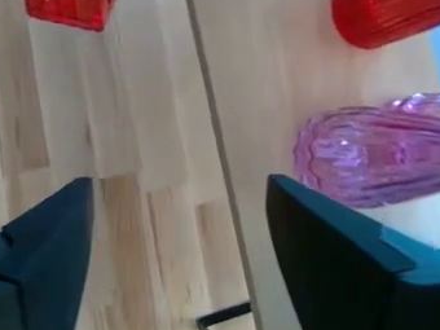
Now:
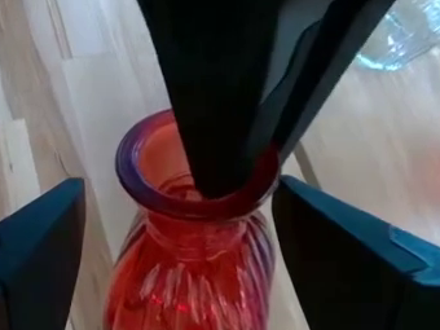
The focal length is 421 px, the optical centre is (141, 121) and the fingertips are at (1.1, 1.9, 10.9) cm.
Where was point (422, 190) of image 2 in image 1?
[278, 25]
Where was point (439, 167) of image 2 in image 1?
[297, 10]
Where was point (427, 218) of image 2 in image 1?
[276, 47]
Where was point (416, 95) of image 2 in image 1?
out of view
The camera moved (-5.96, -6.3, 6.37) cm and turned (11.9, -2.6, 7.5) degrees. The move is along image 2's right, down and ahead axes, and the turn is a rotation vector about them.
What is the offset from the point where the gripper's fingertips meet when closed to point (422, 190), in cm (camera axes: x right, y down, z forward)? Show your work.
Same point in image 1: (278, 25)
Lens distortion: small
Without the rotation = (278, 25) rotated by (-11.9, 2.6, -7.5) degrees = (287, 95)
Disparity in x = 287 - 422 = -135 px
Pixels from centre = 287 - 141 = 146 px
Depth = (focal length * move right - pixels from centre * move ahead) / disparity = (421 * (-5.96) - 146 * 6.37) / (-135) = (-2509.16 - 930.02) / (-135) = -3439.18 / (-135) = 25.5 cm
Right of the camera ≈ 17.2 cm
Down from the camera ≈ 4.3 cm
Offset = (right, down, depth) - fingertips = (17.2, 4.3, 25.5) - (1.1, 1.9, 10.9) = (16.1, 2.4, 14.6) cm
Between the fingers? no
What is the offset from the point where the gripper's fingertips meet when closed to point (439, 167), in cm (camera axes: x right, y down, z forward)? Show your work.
Same point in image 1: (297, 10)
Lens distortion: small
Without the rotation = (297, 10) rotated by (-11.9, 2.6, -7.5) degrees = (303, 79)
Disparity in x = 303 - 439 = -136 px
Pixels from centre = 303 - 141 = 162 px
Depth = (focal length * move right - pixels from centre * move ahead) / disparity = (421 * (-5.96) - 162 * 6.37) / (-136) = (-2509.16 - 1031.94) / (-136) = -3541.1 / (-136) = 26.0 cm
Right of the camera ≈ 18.6 cm
Down from the camera ≈ 2.9 cm
Offset = (right, down, depth) - fingertips = (18.6, 2.9, 26.0) - (1.1, 1.9, 10.9) = (17.5, 1.0, 15.1) cm
Between the fingers? no
